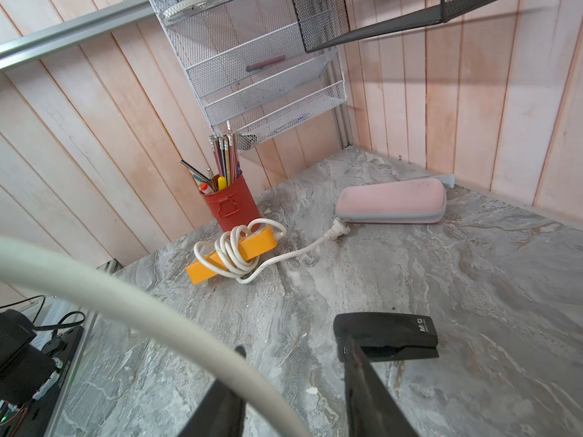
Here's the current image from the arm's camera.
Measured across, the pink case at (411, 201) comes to 6.8 centimeters.
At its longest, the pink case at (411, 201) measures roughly 17.2 centimeters.
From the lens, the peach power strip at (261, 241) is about 41.7 centimeters away.
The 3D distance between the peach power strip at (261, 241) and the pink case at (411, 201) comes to 24.9 centimeters.
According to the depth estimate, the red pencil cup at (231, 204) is 50.0 centimeters from the camera.
